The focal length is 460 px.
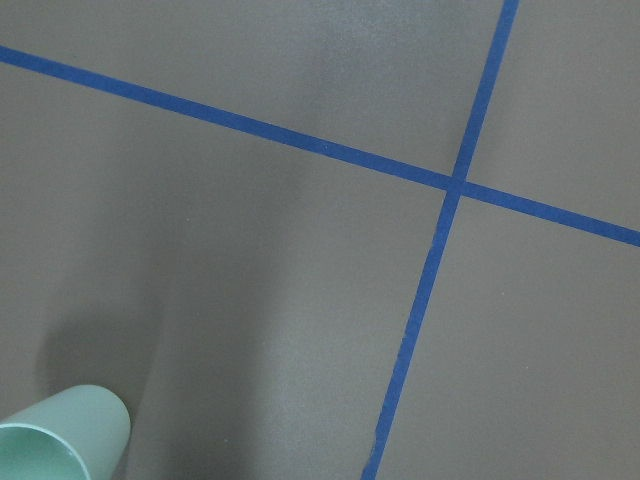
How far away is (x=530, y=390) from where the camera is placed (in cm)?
33.0

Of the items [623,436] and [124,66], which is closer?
[124,66]

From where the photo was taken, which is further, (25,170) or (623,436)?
(623,436)

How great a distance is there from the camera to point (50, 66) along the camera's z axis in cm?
31.0

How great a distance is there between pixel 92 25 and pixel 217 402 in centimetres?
27.1

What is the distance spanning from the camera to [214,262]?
0.32 m

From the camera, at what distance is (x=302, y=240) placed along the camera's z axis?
1.050ft

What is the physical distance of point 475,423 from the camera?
12.96 inches

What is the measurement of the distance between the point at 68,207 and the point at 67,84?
83 millimetres

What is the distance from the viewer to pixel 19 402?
318mm

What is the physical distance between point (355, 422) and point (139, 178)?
227 mm

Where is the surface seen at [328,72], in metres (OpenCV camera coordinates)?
(0.006, -0.114, 0.316)

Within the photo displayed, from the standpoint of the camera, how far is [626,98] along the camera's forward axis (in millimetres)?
323

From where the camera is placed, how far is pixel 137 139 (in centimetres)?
31.4

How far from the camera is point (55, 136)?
0.31m

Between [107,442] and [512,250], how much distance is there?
0.952 feet

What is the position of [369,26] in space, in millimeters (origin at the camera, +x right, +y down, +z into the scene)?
(34, -145, 315)

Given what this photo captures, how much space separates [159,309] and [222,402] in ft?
0.26

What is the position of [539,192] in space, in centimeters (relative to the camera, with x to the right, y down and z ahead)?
(15.4, -3.2, 32.4)

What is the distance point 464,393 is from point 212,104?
0.27 meters
